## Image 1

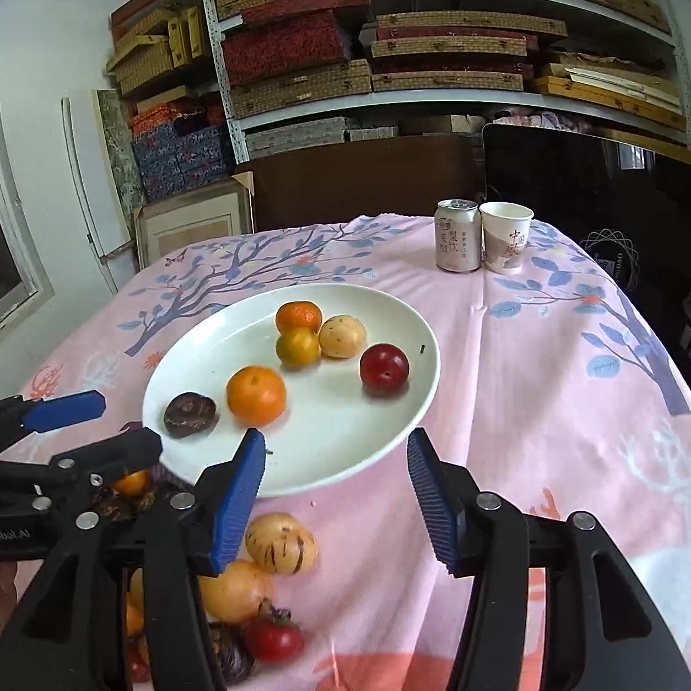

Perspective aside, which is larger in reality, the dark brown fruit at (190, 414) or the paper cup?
paper cup
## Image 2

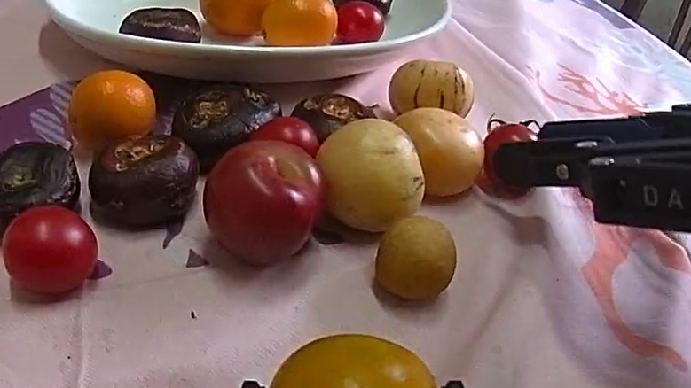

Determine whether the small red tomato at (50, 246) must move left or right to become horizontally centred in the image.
right
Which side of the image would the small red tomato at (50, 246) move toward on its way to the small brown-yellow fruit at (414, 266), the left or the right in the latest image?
right
